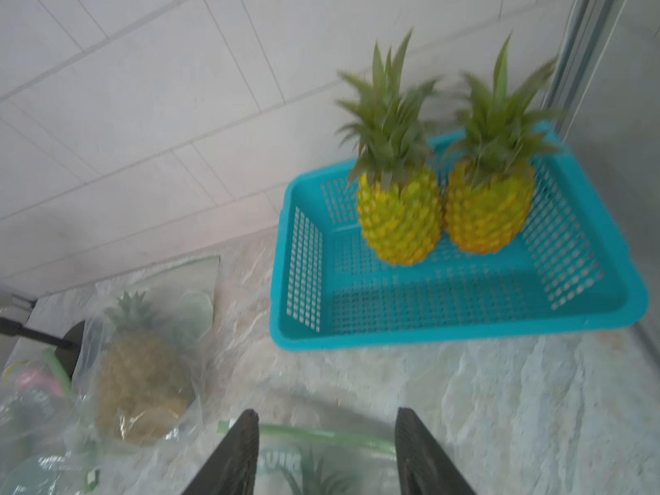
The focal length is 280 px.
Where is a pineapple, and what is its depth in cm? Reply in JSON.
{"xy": [400, 203], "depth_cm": 31.3}
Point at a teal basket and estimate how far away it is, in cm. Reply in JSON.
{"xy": [562, 281], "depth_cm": 31.9}
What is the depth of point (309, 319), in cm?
39.9
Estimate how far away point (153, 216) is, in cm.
51.3
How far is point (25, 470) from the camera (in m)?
0.462
